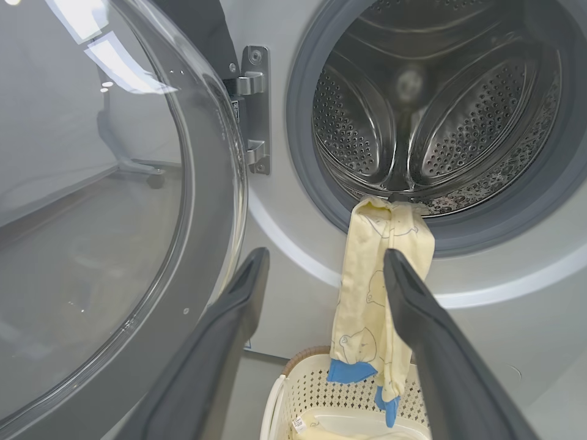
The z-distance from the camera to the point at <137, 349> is 26.7 cm.
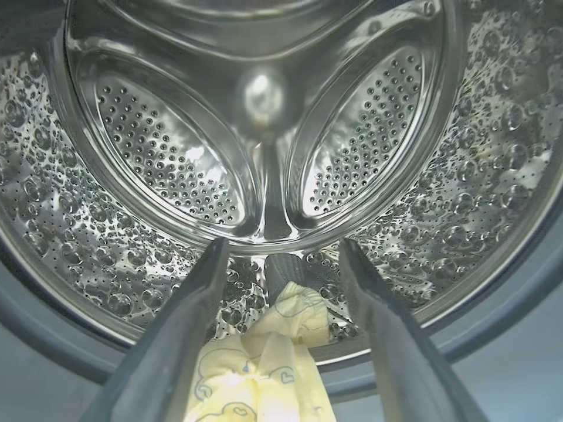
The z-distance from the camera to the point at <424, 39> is 34.0 cm.
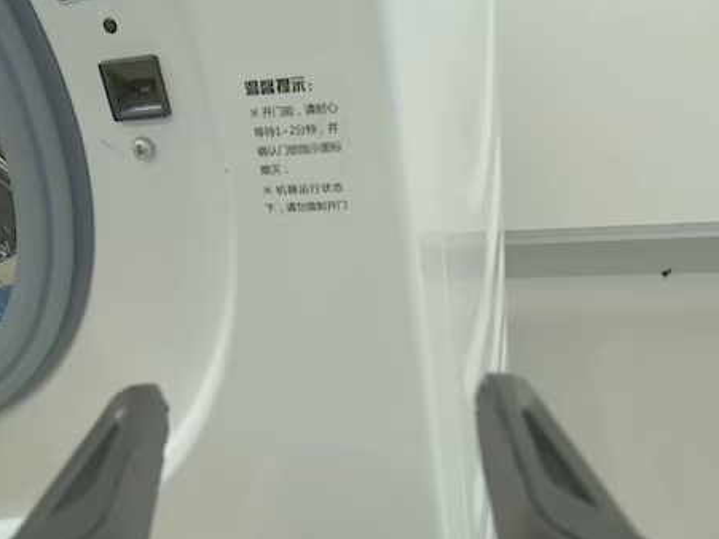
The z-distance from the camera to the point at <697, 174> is 86.4 cm.
